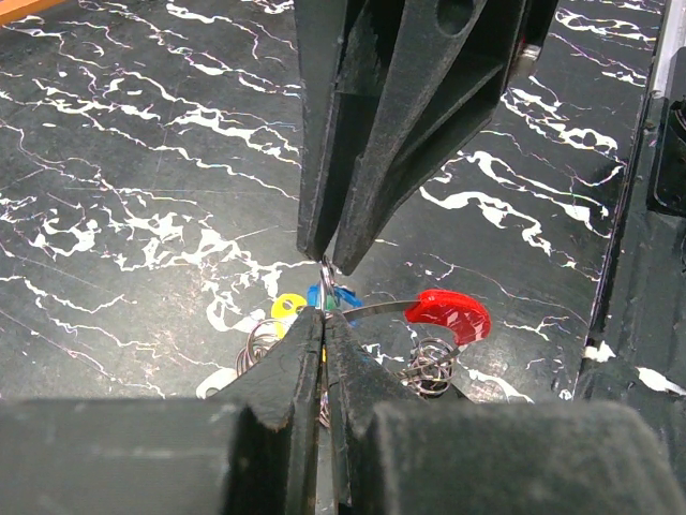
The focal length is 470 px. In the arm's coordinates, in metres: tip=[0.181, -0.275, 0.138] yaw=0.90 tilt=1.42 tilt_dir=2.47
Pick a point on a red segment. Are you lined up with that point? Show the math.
Red segment: at (444, 308)
Going straight down, the gripper lands at: (316, 410)
Gap right in the image ≈ 0.045 m
Gap up in the image ≈ 0.012 m
Image right, in the arm's axes = (cos(yaw), sin(yaw)) = (cos(0.90), sin(0.90)) = (0.622, 0.783)
Image up, in the arm's axes = (-sin(yaw), cos(yaw)) = (-0.783, 0.622)
Move = gap right × image right + gap up × image up = 0.045 × (0.622, 0.783) + 0.012 × (-0.783, 0.622) = (0.019, 0.043) m
Goal = tip + move = (0.181, -0.275) + (0.019, 0.043) = (0.200, -0.232) m
Length of the move = √(0.019² + 0.043²) = 0.047 m
Lined up (within 0.02 m)? 0.047 ≥ 0.02, so no
